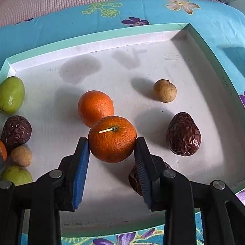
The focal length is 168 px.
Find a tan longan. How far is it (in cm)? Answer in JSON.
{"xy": [22, 156], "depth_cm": 14.9}
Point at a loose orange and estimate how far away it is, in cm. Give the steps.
Position in the image: (94, 106)
Edges: (80, 115), (109, 97)
Span in the image = √((109 - 80)² + (115 - 97)²) = 34 px
Actual span ≈ 3.4 cm
Distance = focal length × actual span / span in the image = 168 × 3.4 / 34 = 16.8 cm
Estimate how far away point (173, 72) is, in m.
0.210
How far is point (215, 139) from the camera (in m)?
0.159
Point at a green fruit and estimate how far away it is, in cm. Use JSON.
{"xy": [10, 94], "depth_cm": 17.8}
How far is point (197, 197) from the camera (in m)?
0.065
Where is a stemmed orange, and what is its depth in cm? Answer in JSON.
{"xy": [111, 139], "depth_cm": 11.1}
